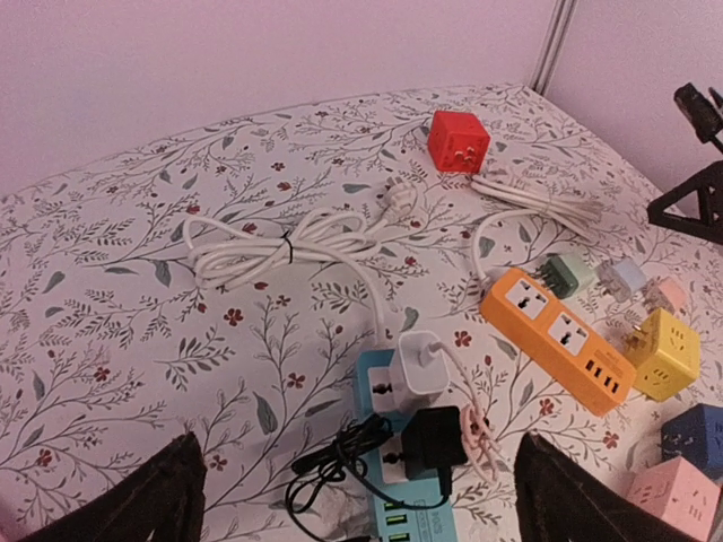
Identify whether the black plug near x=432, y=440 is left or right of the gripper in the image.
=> Right
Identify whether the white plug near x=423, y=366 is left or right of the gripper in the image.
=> Right
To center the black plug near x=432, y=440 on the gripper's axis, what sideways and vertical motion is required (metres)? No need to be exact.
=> Right: 0.04 m, down: 0.08 m
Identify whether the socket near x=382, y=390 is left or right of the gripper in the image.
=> Right
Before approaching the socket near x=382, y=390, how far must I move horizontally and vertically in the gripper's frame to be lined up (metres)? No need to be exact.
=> Right: 0.02 m, down: 0.10 m
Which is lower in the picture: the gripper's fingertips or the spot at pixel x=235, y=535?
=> The spot at pixel x=235, y=535
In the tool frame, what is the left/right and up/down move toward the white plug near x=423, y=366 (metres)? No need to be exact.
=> Right: 0.04 m, down: 0.06 m
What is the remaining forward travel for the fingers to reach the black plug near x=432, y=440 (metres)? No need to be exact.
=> 0.07 m
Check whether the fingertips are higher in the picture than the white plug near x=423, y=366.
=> No
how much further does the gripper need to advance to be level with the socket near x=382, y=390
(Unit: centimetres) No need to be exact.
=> 14 cm
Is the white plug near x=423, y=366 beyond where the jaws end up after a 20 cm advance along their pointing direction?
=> No
